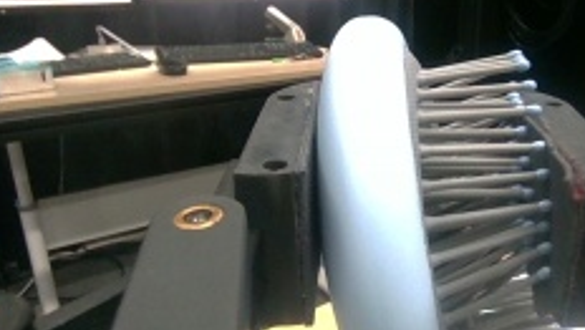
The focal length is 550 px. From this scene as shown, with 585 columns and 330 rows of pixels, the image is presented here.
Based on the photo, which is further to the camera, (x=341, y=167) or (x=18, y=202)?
(x=18, y=202)

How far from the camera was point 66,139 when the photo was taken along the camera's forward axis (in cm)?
161.0

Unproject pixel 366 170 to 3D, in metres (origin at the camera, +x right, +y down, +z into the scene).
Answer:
(0.012, 0.001, 0.090)

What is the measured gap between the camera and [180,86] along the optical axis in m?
1.190

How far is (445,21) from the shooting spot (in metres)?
1.559

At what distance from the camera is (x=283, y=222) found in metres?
0.088

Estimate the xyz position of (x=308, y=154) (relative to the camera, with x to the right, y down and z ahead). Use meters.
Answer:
(0.003, -0.002, 0.094)

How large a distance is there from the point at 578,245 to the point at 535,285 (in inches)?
0.58

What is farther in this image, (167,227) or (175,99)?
(175,99)

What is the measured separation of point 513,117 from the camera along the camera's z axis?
0.110m

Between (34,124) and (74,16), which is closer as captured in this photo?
(34,124)

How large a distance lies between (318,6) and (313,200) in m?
1.847

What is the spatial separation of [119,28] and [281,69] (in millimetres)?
527

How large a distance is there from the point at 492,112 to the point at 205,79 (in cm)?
118.6

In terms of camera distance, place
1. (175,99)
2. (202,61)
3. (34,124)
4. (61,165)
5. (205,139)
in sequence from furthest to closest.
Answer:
1. (205,139)
2. (61,165)
3. (202,61)
4. (175,99)
5. (34,124)

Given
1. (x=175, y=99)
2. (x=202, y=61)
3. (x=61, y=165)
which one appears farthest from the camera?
(x=61, y=165)

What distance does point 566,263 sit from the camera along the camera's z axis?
8.3 centimetres

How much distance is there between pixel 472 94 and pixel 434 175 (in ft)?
0.095

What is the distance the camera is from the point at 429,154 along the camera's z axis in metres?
0.105

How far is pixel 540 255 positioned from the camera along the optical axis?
9.1 cm

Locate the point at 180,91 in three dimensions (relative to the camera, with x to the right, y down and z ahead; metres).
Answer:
(-0.218, -0.147, 1.156)

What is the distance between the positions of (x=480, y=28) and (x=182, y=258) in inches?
57.73

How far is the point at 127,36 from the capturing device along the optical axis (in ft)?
5.381
